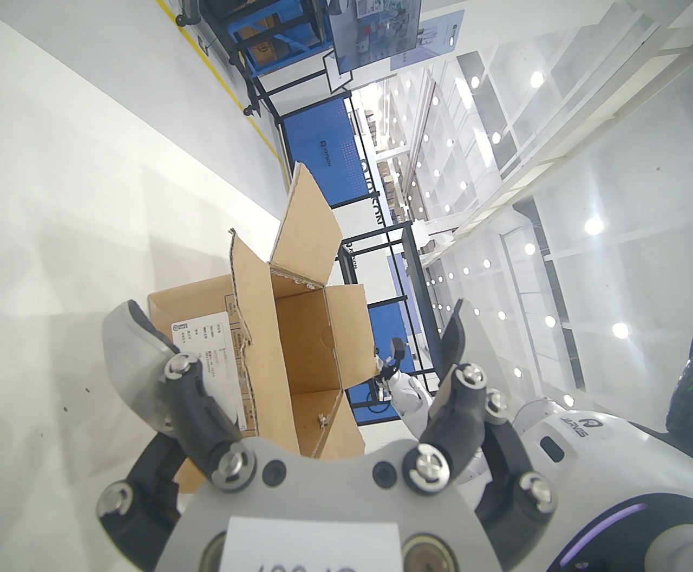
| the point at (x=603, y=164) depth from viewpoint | 10.6 ft |
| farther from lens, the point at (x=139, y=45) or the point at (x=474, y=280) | The point at (x=474, y=280) |
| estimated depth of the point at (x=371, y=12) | 6.6 ft |
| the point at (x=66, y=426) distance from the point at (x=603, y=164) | 17.5 ft |
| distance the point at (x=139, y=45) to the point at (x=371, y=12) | 6.1 ft |
